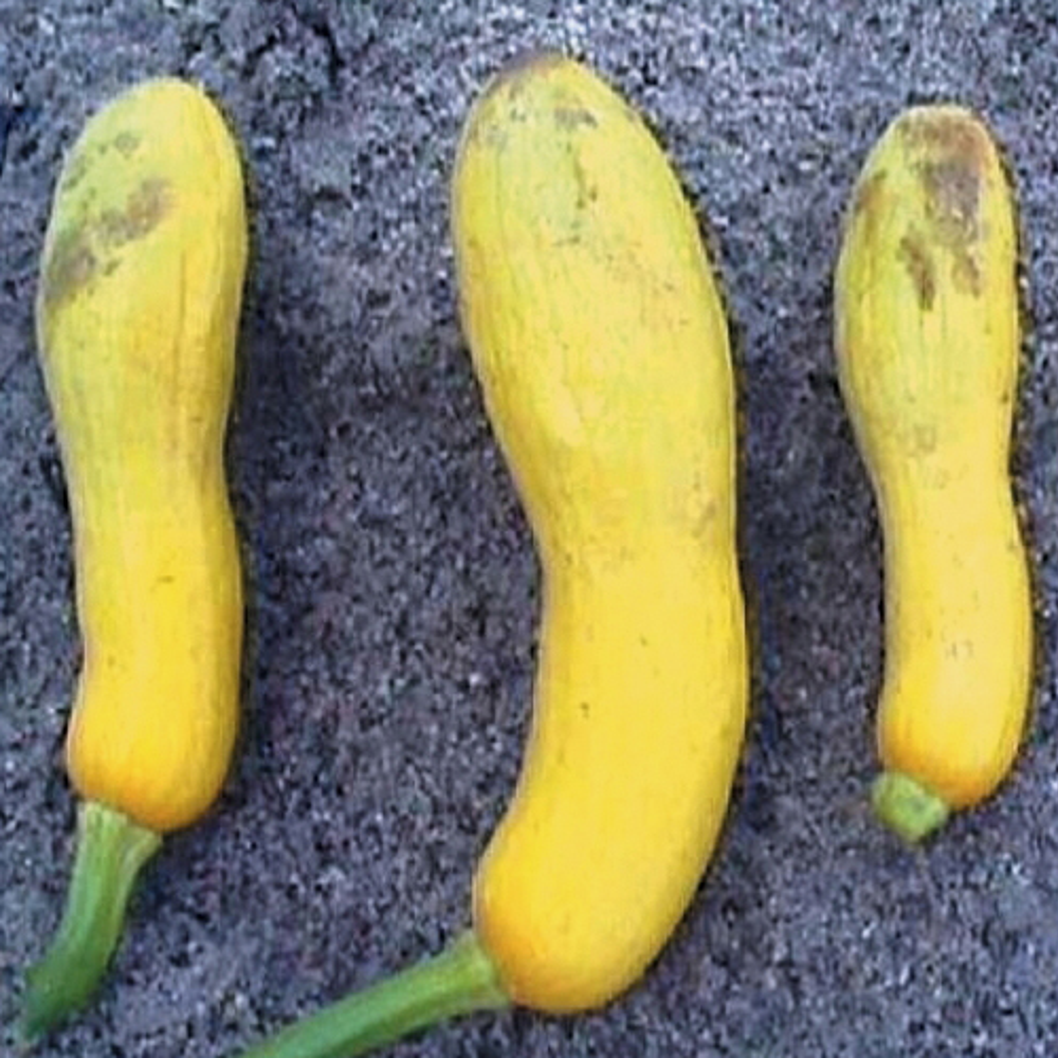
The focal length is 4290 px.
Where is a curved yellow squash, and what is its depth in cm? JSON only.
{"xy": [142, 487], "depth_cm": 102.2}
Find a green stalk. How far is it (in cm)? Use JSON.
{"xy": [87, 917], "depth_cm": 101.7}
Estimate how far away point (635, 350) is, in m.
0.995
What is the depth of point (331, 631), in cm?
106.4
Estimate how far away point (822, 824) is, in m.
1.044
